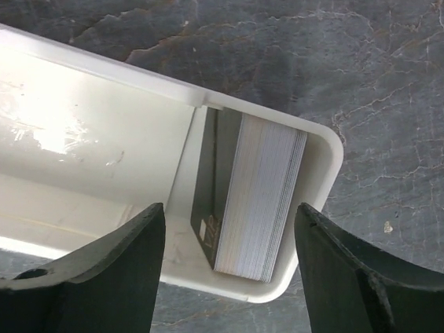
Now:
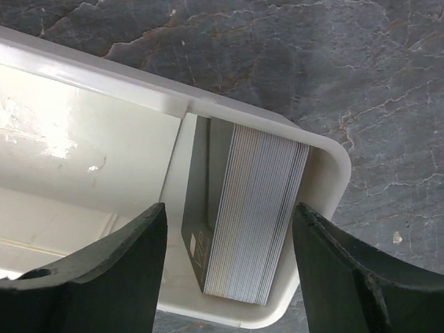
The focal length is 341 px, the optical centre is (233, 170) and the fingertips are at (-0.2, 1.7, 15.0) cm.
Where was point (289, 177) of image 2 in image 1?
[290, 163]
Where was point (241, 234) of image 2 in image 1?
[247, 216]
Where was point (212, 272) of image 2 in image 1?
[221, 252]
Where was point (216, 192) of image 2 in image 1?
[223, 181]
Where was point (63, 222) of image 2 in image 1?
[85, 210]
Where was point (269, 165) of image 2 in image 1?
[273, 151]
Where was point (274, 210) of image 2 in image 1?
[276, 194]
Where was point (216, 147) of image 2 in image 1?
[223, 139]
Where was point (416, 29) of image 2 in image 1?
[396, 38]
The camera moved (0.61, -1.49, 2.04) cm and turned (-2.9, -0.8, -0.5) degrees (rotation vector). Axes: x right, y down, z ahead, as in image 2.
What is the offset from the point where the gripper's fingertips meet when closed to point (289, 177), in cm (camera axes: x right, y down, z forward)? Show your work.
Same point in image 1: (290, 163)
Lens distortion: small
Without the rotation = (290, 163) rotated by (2.9, 0.8, 0.5) degrees = (295, 146)
Parallax in y = 146 - 177 = -31 px
Pixels from centre = 146 - 170 = -24 px
Depth = (focal length * move down - pixels from centre * move ahead) / parallax = (341 * (-1.49) - (-24) * 2.04) / (-31) = (-508.09 - (-48.96)) / (-31) = -459.13 / (-31) = 14.8 cm
Right of the camera = (x - centre x) * depth / focal length = (289 - 233) * 14.8 / 341 = 2.4 cm
Down from the camera = (y - centre y) * depth / focal length = (177 - 170) * 14.8 / 341 = 0.3 cm
Offset = (right, down, depth) - fingertips = (2.4, 0.3, 14.8) - (-0.2, 1.7, 15.0) = (2.6, -1.4, -0.2) cm
Between the fingers? maybe
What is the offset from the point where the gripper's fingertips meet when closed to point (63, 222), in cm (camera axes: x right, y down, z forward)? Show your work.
Same point in image 1: (85, 210)
Lens distortion: small
Without the rotation = (85, 210) rotated by (2.9, 0.8, 0.5) degrees = (91, 191)
Parallax in y = 191 - 222 = -31 px
Pixels from centre = 191 - 170 = 21 px
Depth = (focal length * move down - pixels from centre * move ahead) / parallax = (341 * (-1.49) - 21 * 2.04) / (-31) = (-508.09 - 42.84) / (-31) = -550.93 / (-31) = 17.8 cm
Right of the camera = (x - centre x) * depth / focal length = (63 - 233) * 17.8 / 341 = -8.9 cm
Down from the camera = (y - centre y) * depth / focal length = (222 - 170) * 17.8 / 341 = 2.7 cm
Offset = (right, down, depth) - fingertips = (-8.9, 2.7, 17.8) - (-0.2, 1.7, 15.0) = (-8.7, 1.0, 2.8) cm
Between the fingers? no
